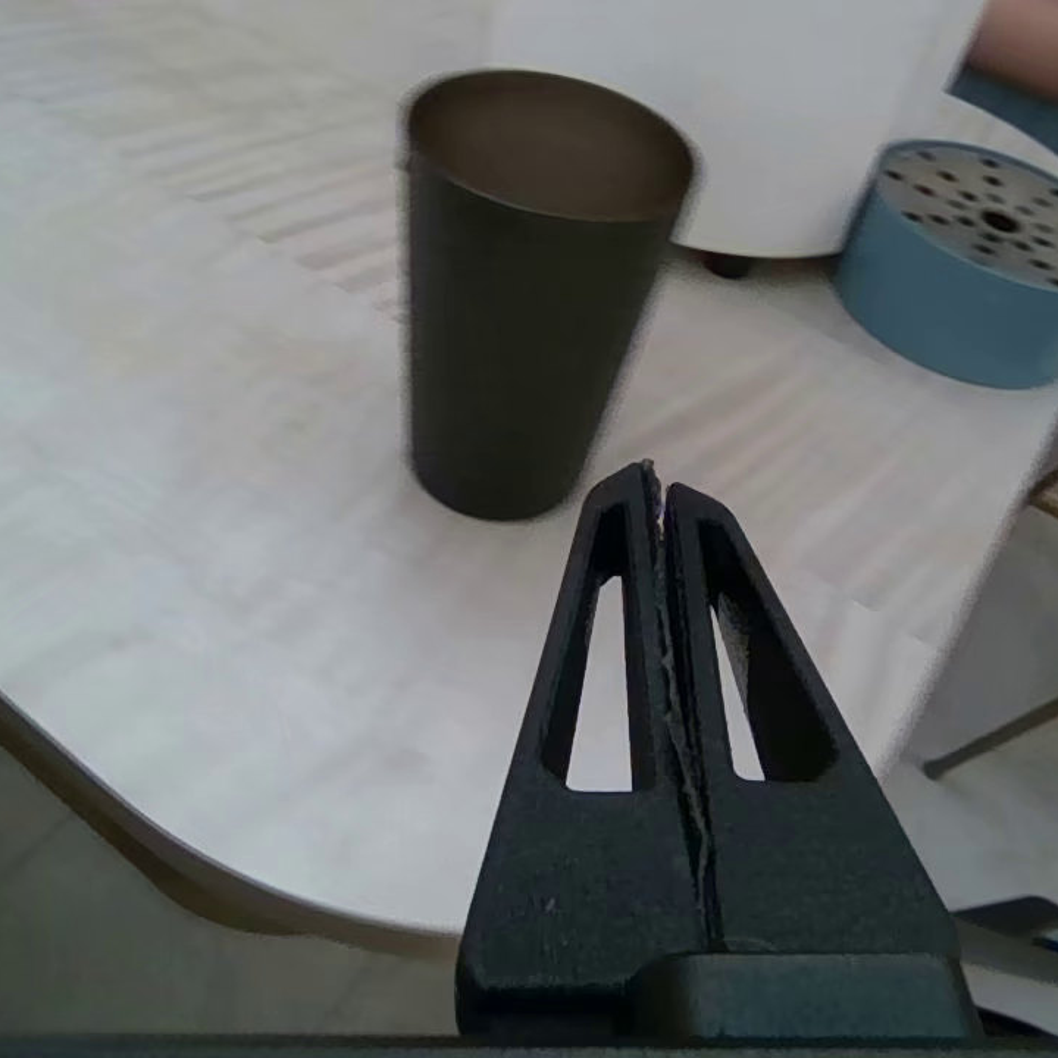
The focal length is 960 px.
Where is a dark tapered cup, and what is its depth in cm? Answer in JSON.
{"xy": [550, 166], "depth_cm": 28.3}
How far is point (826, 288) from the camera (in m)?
0.45
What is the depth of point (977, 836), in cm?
110.5
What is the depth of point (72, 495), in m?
0.30
